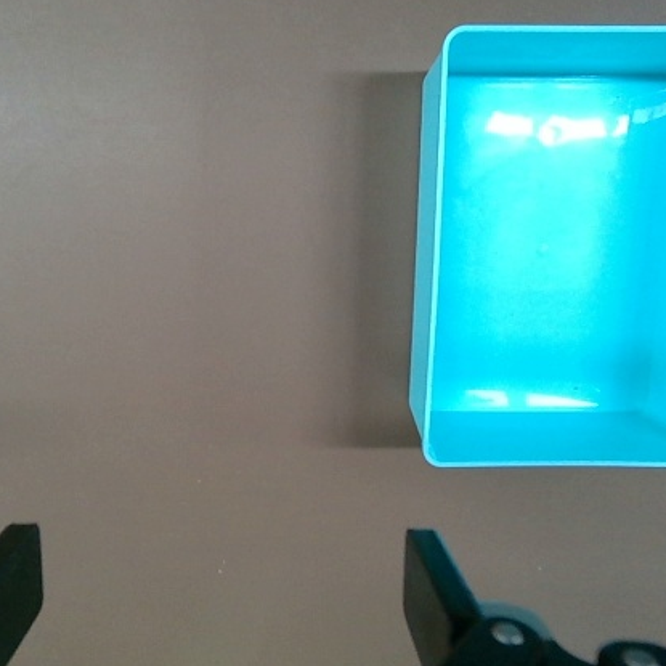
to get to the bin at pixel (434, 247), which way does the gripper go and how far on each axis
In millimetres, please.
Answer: right: 134 mm, up: 75 mm, forward: 302 mm
